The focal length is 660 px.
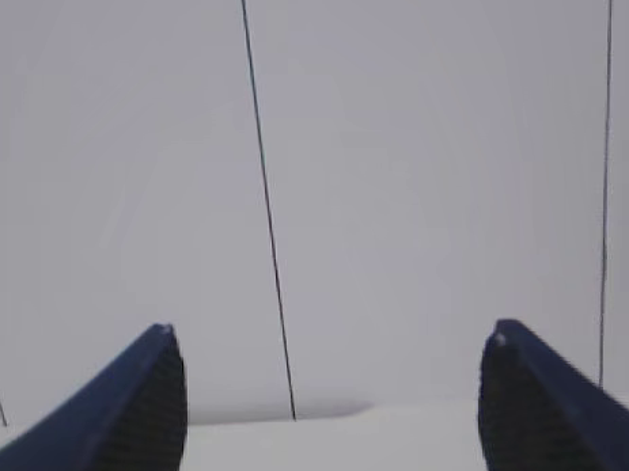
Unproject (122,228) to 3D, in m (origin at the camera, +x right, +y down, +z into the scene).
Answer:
(-0.233, -0.009, 0.821)

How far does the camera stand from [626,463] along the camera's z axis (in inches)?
2.94

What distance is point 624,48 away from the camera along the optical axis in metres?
0.68

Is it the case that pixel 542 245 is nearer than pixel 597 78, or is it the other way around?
pixel 597 78

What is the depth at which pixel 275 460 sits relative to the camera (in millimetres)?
798

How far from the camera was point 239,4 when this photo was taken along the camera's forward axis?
70.8 centimetres

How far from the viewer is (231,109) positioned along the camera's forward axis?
750mm

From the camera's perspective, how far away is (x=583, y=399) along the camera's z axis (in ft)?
0.29

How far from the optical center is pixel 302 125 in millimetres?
747

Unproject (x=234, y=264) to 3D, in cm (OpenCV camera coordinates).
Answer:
(-9.8, 3.5, 82.1)

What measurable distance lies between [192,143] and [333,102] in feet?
0.56

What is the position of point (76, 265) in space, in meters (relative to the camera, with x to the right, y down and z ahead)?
(-0.296, 0.037, 0.848)

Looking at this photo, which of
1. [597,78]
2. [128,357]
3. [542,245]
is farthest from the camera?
[542,245]

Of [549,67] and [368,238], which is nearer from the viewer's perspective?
[549,67]

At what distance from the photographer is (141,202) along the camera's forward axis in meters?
0.81

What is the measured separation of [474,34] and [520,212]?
20.9cm

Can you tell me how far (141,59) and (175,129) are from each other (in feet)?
0.28

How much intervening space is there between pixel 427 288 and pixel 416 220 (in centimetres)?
8.8

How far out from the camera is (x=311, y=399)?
34.60 inches

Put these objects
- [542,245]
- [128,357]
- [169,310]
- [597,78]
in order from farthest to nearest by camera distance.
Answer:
[169,310] > [542,245] > [597,78] > [128,357]

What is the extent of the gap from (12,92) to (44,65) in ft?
0.17

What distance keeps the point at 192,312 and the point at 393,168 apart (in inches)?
12.42
